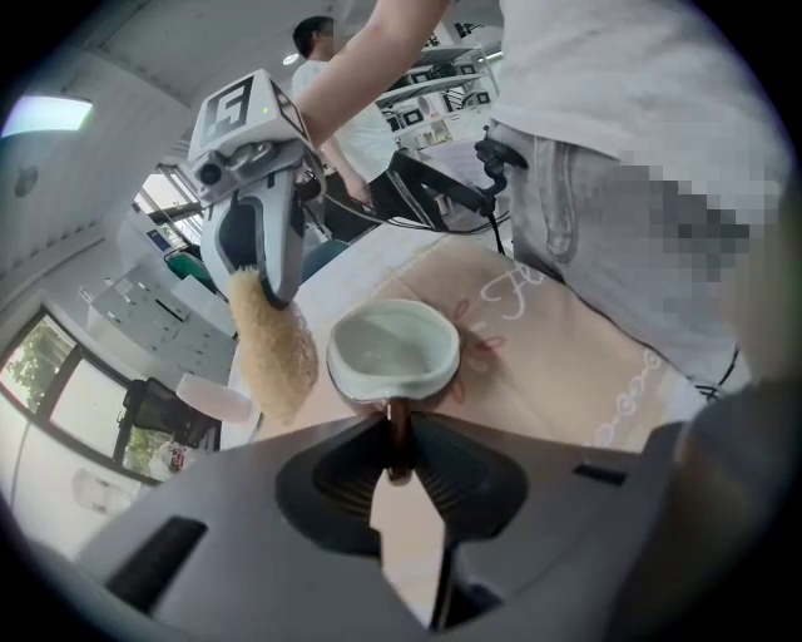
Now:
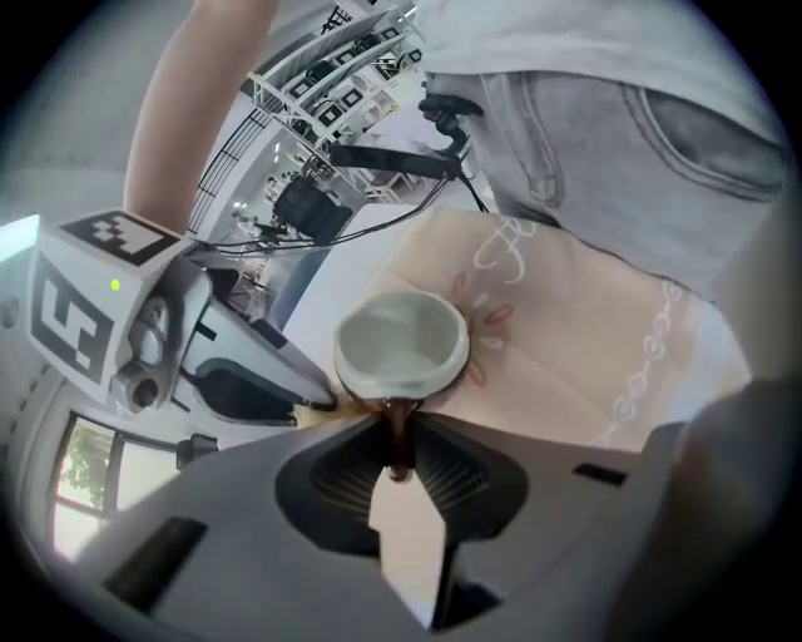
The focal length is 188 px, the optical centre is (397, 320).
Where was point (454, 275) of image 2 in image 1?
[459, 299]
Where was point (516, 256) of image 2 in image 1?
[519, 297]
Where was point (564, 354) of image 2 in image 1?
[542, 391]
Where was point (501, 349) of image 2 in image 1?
[486, 373]
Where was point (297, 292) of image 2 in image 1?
[303, 275]
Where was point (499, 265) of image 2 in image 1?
[502, 301]
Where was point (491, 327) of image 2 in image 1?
[481, 352]
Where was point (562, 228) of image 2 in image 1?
[565, 284]
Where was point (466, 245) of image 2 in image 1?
[477, 277]
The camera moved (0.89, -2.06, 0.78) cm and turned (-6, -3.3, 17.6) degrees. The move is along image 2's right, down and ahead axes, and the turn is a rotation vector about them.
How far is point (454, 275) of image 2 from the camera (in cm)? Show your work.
Match in image 1: (459, 299)
Lens distortion: small
Without the rotation = (459, 299) rotated by (6, 3.3, -17.6) degrees = (460, 258)
Disparity in y = 258 - 275 = -17 px
Pixels from centre = 258 - 320 = -62 px
Depth = (focal length * move down - pixels from centre * move ahead) / disparity = (188 * (-2.06) - (-62) * 0.78) / (-17) = (-387.28 - (-48.36)) / (-17) = -338.92 / (-17) = 19.9 cm
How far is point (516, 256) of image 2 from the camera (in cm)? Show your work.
Match in image 1: (519, 297)
Lens distortion: too large to triangulate
Estimated depth ~ 16.3 cm
